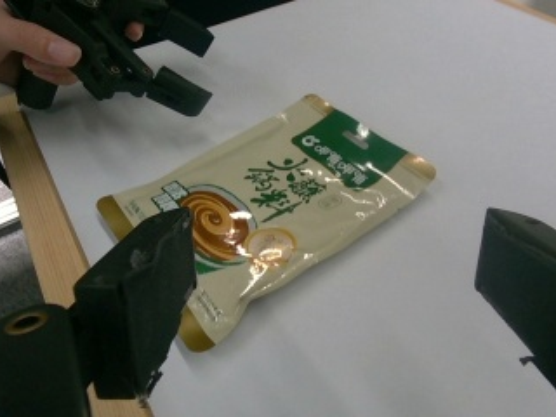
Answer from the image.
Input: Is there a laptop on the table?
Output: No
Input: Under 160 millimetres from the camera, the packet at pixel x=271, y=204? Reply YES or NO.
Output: NO
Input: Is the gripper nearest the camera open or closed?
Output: Open
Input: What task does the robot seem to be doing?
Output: Picking up a food packet
